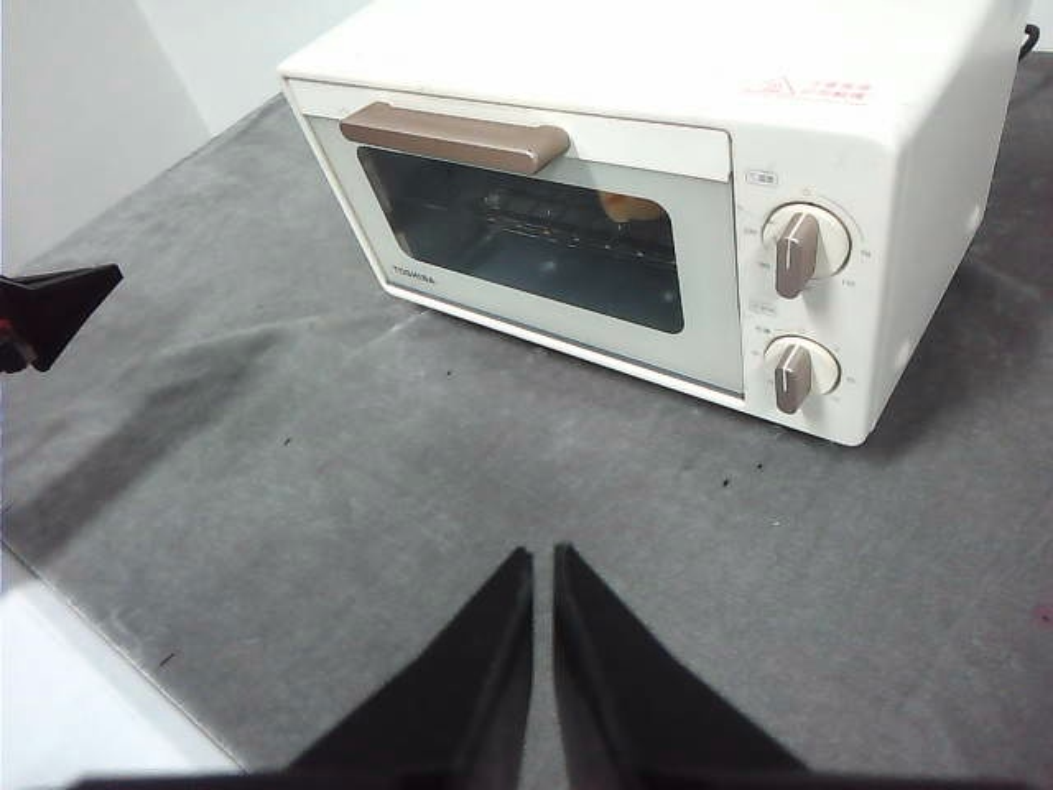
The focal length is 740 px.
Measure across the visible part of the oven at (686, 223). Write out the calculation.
Physical size ≈ 40.8 cm
Edges: (349, 223), (979, 223)
Apparent size = 979 - 349 = 630 px
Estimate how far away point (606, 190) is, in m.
0.360
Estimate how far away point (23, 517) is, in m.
0.529
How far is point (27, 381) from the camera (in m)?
0.644
